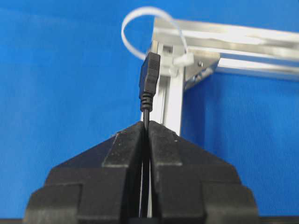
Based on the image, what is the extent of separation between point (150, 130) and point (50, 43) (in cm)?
18.2

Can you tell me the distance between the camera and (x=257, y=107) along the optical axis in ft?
0.837

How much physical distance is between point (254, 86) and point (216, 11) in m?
0.091

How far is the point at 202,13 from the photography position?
0.301 metres

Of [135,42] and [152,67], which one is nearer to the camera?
[152,67]

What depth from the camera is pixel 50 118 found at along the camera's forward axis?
240 mm

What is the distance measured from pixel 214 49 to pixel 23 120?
0.529 feet

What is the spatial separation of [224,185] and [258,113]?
18.7cm

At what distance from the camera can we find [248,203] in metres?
0.077

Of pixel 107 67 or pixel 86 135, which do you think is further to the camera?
pixel 107 67

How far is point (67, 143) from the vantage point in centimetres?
23.1

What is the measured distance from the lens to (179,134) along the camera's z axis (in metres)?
0.211

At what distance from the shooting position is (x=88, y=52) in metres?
0.273

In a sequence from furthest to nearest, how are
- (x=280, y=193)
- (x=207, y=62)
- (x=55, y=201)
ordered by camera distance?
1. (x=207, y=62)
2. (x=280, y=193)
3. (x=55, y=201)

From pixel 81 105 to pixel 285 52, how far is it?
0.171 m

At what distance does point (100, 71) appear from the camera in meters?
0.263

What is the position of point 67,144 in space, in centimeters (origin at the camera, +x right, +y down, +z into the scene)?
(-6.1, 2.1, 23.1)

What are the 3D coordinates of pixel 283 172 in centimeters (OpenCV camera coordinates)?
(10.3, 4.3, 23.0)

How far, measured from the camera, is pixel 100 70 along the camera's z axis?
26.4cm

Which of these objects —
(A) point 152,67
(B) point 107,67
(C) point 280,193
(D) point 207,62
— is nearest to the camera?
(A) point 152,67

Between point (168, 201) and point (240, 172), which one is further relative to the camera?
point (240, 172)

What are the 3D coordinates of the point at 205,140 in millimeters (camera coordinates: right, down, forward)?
(46, 19, 238)
